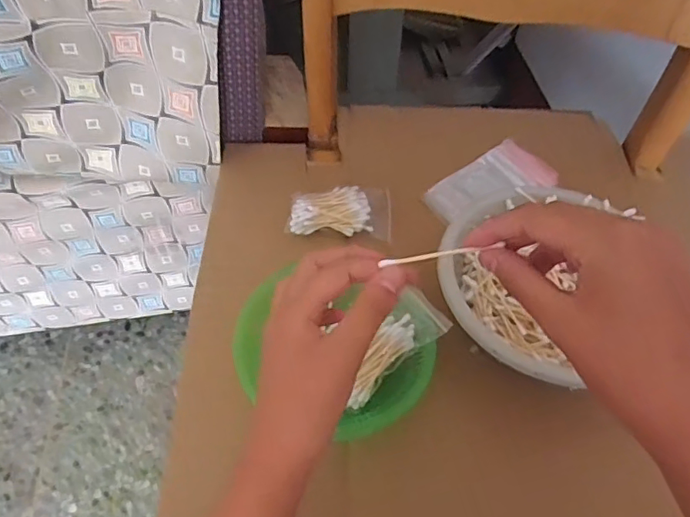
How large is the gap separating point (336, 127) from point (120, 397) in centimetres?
60.0

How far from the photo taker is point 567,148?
677mm

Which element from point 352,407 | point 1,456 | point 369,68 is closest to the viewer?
point 352,407

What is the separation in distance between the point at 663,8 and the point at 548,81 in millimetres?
663

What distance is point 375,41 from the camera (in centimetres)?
123.6

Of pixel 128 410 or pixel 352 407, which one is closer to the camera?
pixel 352 407

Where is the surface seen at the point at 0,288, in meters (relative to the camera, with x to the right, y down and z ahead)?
(-0.519, 0.045, 0.825)

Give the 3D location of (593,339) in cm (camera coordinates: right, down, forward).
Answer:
(10.7, 3.5, 23.9)

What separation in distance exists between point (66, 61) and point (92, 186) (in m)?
0.202

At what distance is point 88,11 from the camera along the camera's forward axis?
50.5 cm

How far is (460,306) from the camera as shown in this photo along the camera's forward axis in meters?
0.446

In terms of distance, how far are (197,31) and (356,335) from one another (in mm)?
378

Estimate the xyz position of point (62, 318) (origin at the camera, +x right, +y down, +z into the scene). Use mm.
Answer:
(-466, 99, 906)

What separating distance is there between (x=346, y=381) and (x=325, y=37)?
0.413 metres

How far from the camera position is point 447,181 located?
24.06 inches

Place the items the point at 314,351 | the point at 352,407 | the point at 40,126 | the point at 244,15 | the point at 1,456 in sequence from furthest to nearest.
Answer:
the point at 1,456, the point at 40,126, the point at 244,15, the point at 352,407, the point at 314,351

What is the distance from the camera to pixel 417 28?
5.369 feet

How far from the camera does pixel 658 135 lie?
2.022 ft

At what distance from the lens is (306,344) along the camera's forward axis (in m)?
0.292

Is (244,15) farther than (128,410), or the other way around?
(128,410)

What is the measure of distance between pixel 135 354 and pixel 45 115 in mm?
512

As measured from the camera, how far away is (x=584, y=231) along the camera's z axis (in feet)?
0.799

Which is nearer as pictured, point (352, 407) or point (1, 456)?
point (352, 407)
